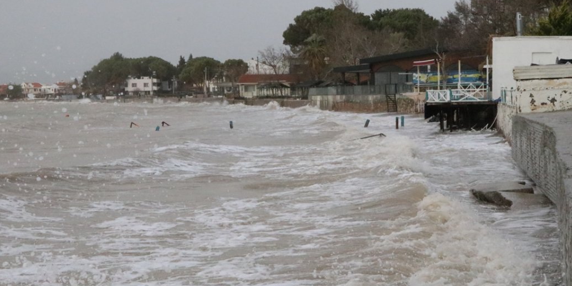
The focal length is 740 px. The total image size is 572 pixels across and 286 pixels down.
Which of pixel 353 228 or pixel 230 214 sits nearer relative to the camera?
pixel 353 228

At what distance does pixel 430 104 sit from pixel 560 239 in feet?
90.8

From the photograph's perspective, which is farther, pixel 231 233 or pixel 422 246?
pixel 231 233

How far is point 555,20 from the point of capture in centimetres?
3780

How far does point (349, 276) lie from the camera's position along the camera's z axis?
7.19 m

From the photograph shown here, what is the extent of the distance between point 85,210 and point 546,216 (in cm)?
750

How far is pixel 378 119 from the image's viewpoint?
159 feet

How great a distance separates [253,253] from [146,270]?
129cm

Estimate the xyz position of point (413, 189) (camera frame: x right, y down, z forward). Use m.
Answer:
(2.16, 0.79, 12.56)

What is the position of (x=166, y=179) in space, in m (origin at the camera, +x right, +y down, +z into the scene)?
(-2.75, 0.85, 17.20)

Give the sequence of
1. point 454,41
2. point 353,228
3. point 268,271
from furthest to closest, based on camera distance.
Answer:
1. point 454,41
2. point 353,228
3. point 268,271

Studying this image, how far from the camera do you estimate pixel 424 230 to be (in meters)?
9.10

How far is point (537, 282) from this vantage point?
6.48m

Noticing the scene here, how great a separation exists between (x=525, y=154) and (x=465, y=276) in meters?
8.33

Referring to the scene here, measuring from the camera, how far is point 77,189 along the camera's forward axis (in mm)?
15795

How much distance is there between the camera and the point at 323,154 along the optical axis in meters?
22.5

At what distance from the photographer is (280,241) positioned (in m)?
9.14

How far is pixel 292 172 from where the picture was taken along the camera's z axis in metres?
17.5

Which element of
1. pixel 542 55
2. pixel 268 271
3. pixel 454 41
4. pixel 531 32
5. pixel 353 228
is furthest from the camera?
pixel 454 41

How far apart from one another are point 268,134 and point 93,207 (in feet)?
75.9

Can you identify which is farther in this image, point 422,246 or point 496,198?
point 496,198

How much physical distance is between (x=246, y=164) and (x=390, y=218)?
1052cm

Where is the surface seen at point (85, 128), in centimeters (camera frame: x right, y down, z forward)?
(-1331, -93, 4966)
